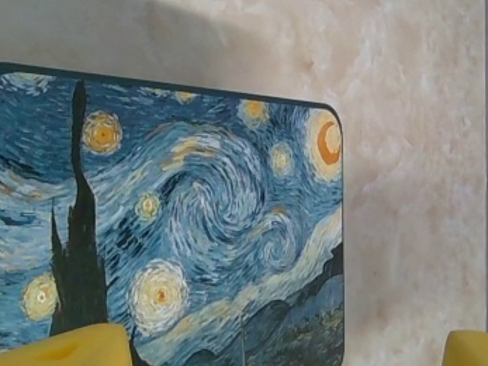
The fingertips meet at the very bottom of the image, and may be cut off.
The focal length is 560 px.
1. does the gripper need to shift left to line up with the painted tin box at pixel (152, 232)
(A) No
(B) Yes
B
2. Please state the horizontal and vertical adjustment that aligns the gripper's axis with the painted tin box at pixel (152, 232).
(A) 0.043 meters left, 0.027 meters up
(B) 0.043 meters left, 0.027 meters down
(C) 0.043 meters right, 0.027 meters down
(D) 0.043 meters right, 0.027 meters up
B
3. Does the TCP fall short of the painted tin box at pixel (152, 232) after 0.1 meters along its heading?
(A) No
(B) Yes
A
